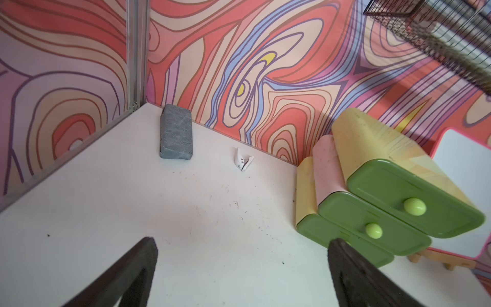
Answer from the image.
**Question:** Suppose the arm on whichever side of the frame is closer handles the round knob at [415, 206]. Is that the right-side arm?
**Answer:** yes

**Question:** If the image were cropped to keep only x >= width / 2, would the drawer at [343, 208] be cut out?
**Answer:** no

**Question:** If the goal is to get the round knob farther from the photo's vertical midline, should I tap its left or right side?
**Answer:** left

